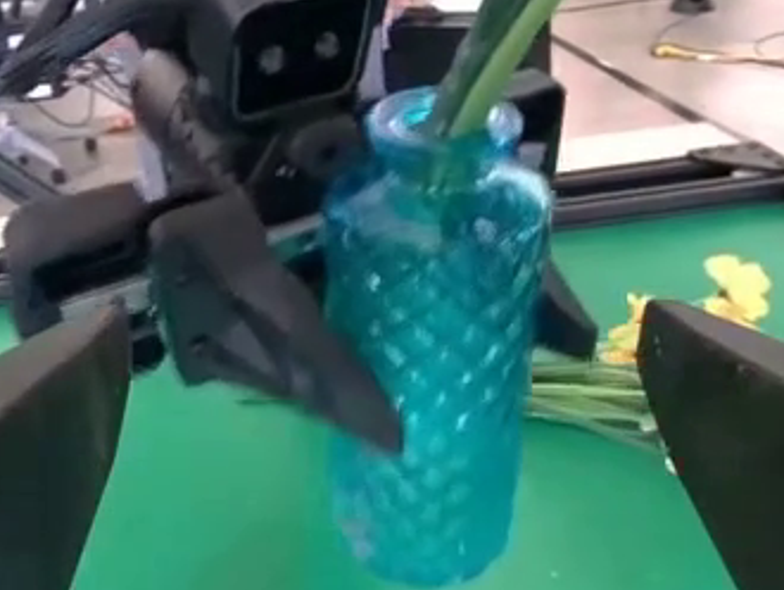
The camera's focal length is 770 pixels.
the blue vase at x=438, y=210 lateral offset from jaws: Right by 1.9 centimetres.
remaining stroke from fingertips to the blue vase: 6.0 centimetres.
